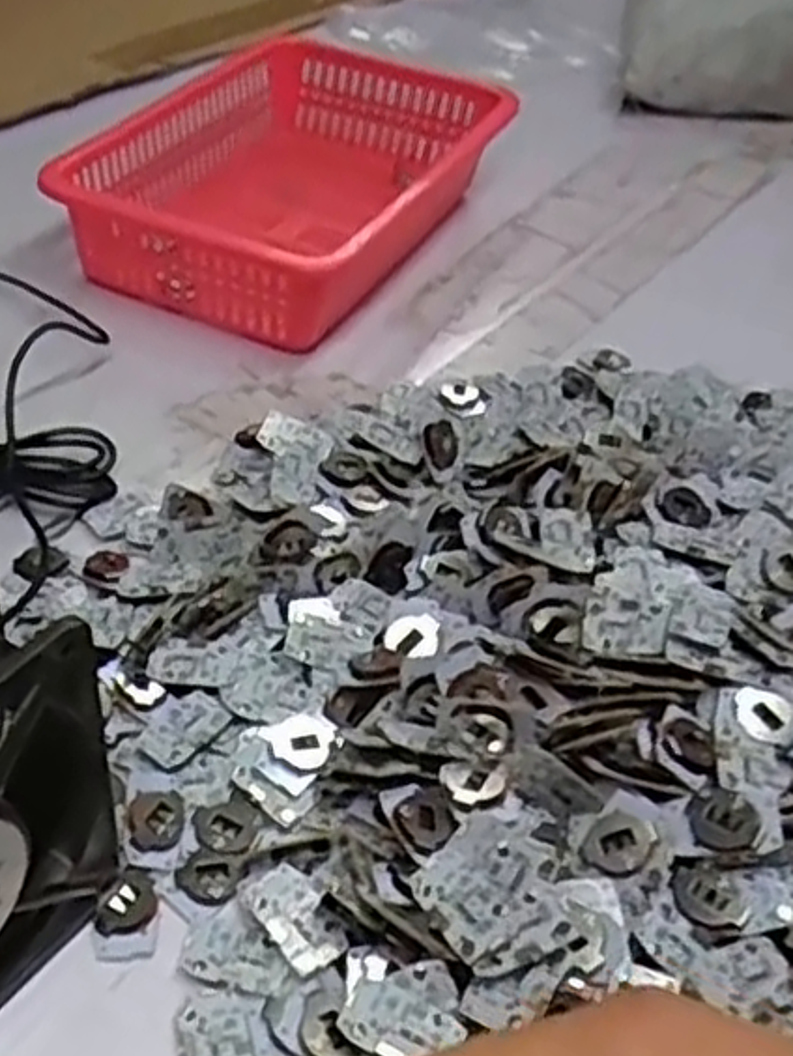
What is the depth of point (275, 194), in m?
0.60
